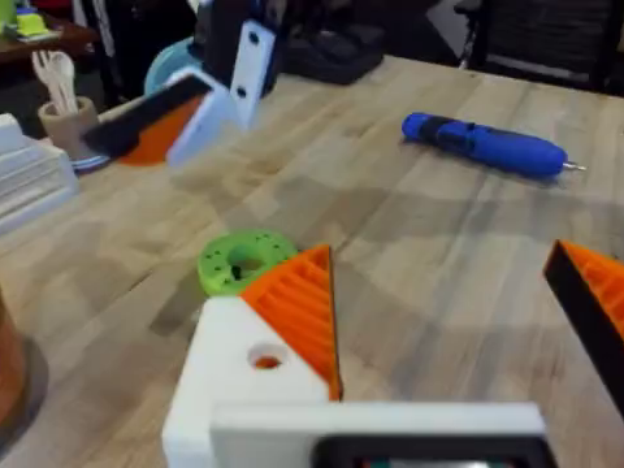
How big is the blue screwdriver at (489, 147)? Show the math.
Real span ~ 22.2 cm
Edge pixels: (402, 128), (578, 167)
Span in the image = sqrt((578 - 402)**2 + (167 - 128)**2) = 180 px
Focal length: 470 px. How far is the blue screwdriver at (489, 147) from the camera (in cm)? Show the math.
Distance = focal length * real span / span in the image = 470 * 22.2 / 180 = 58.0 cm
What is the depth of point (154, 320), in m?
0.380
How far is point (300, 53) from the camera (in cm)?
80.6
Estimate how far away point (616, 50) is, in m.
1.540
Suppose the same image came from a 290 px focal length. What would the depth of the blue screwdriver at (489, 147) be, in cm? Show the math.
Distance = focal length * real span / span in the image = 290 * 22.2 / 180 = 35.8 cm
